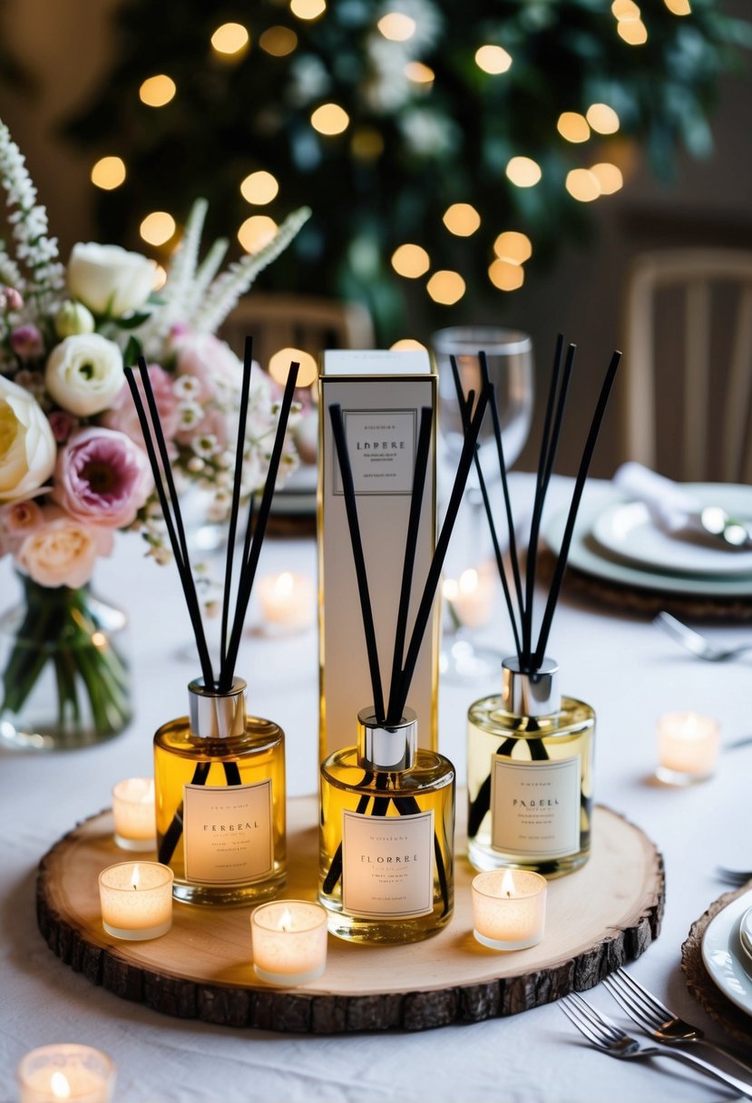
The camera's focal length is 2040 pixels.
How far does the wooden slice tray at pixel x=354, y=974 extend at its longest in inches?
11.8 in.
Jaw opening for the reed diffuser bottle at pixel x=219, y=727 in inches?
2.3 in.
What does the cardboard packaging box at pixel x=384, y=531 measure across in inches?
2.4 in.
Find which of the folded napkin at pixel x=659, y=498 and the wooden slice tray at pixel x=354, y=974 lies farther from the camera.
The folded napkin.
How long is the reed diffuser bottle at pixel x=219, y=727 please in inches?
11.3 in.
